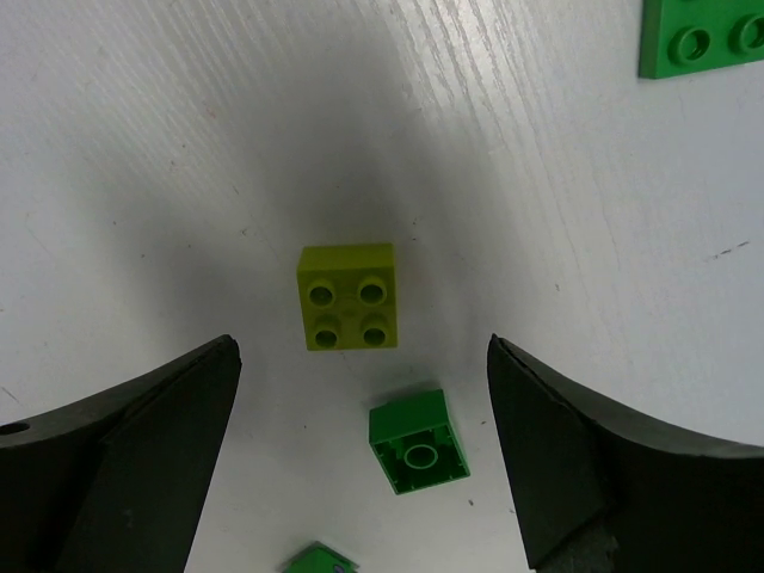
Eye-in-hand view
If you convert top-origin pixel y to y-up coordinates using y' = height - y, which has the smaller y', the green brick seen at (346, 283) or the small green lego seen at (412, 436)? Answer in JSON.
Answer:
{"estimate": "the small green lego"}
In a Cartesian frame with y pointing up over the image, would subtracting the y of the small green lego seen at (412, 436) from the y of the green brick seen at (346, 283) give a positive or negative number? Answer in JSON.
Answer:
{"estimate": "positive"}
